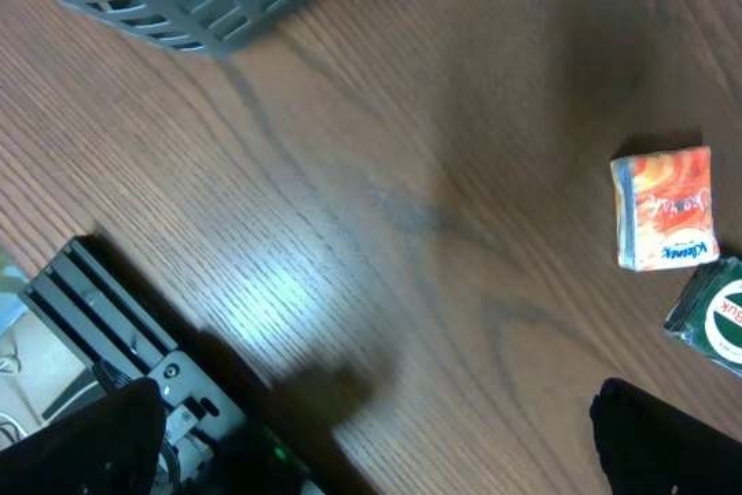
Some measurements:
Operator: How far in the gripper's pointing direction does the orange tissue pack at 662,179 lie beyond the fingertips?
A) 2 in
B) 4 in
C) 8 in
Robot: C) 8 in
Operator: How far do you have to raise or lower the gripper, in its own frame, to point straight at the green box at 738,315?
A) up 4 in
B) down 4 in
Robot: B) down 4 in
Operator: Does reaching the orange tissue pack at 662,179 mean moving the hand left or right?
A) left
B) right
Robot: B) right
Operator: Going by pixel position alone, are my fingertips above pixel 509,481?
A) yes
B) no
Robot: A) yes
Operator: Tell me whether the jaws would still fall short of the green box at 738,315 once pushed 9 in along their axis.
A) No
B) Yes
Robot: A) No
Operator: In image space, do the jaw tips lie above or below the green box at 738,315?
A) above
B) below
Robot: B) below
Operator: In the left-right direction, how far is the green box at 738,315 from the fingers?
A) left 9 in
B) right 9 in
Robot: B) right 9 in
